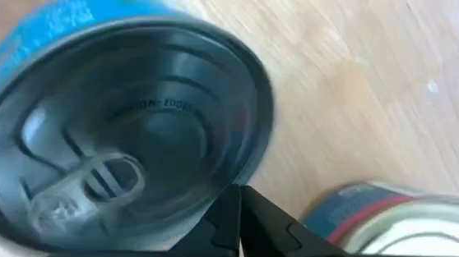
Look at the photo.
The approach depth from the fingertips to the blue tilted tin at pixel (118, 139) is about 2.1 cm.
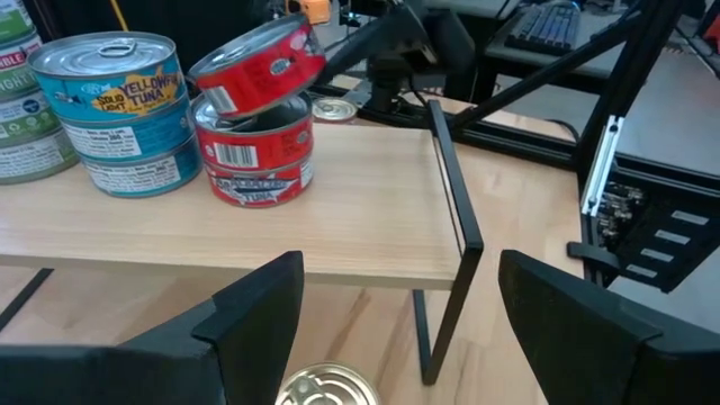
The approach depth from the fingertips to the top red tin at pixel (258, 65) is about 12.5 cm.
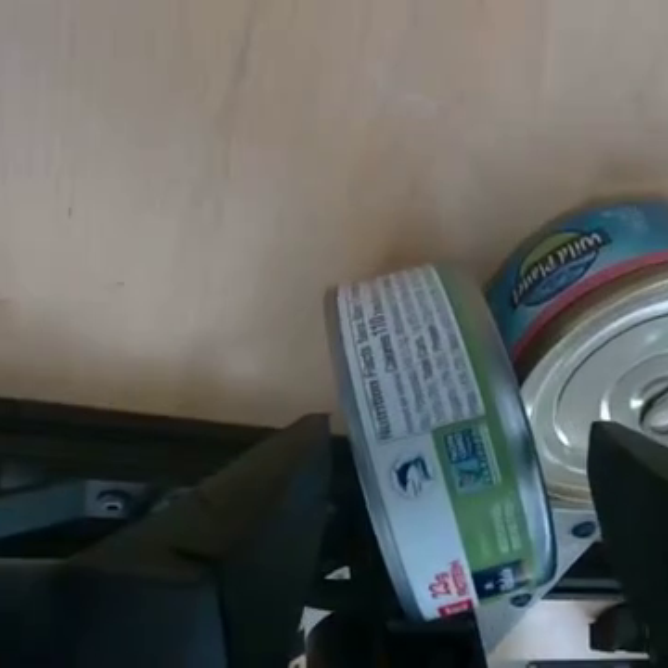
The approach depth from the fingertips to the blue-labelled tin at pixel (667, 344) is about 4.2 cm.
